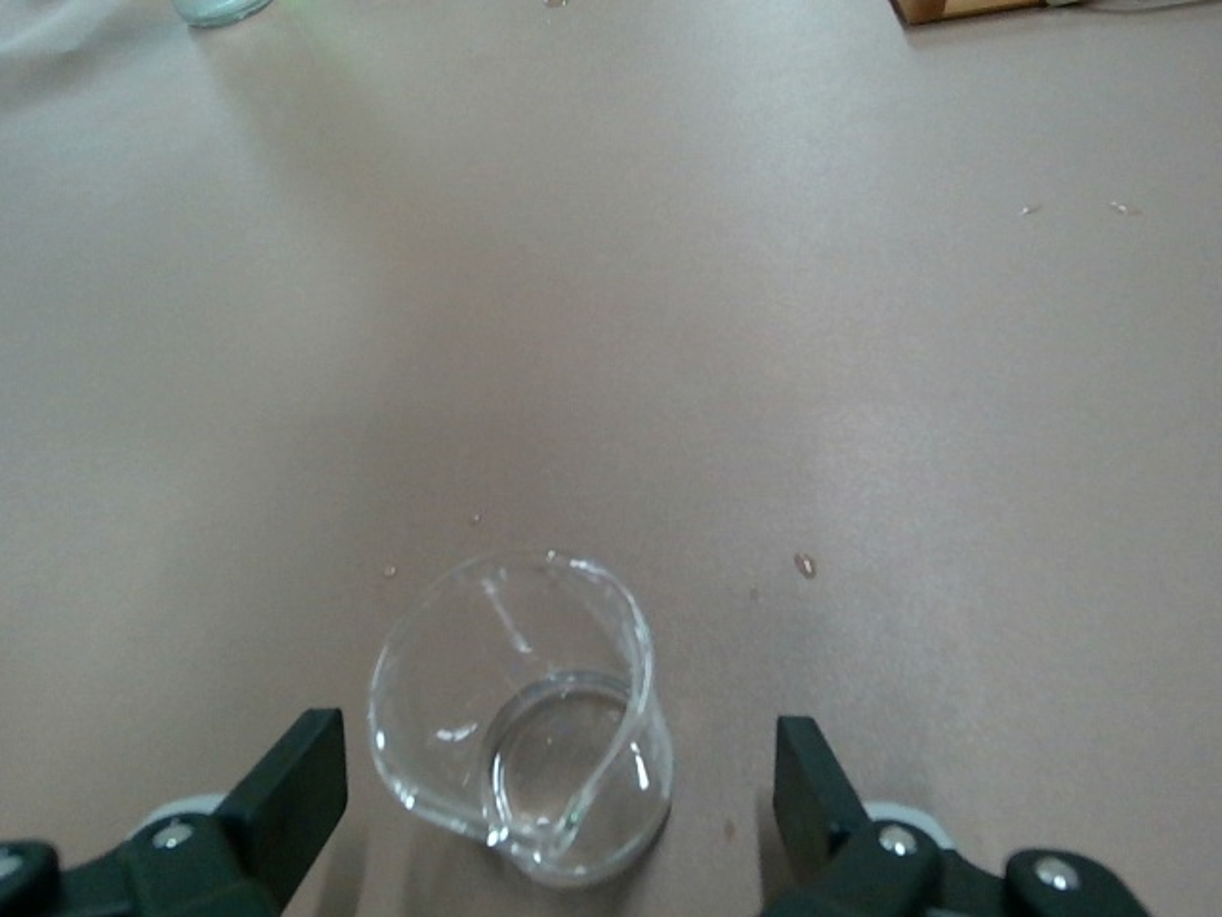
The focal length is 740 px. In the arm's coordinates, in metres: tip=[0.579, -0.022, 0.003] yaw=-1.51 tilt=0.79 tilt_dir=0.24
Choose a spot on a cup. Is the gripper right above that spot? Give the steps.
Cup: pixel (520, 717)
Going straight down, the gripper lands at: (576, 743)
Gap right in the image ~ -0.014 m
Gap up in the image ~ 0.008 m
Image right, in the arm's axes = (cos(yaw), sin(yaw)) = (cos(-1.51), sin(-1.51)) = (0.061, -0.998)
Image up, in the arm's axes = (-sin(yaw), cos(yaw)) = (0.998, 0.061)
Move = gap right * image right + gap up * image up = -0.014 * (0.061, -0.998) + 0.008 * (0.998, 0.061) = (0.007, 0.014) m
Goal = tip + move = (0.579, -0.022) + (0.007, 0.014) = (0.586, -0.008) m
Length of the move = sqrt(0.007**2 + 0.014**2) = 0.016 m
Lined up (within 0.02 m)? 0.016 < 0.02, so yes
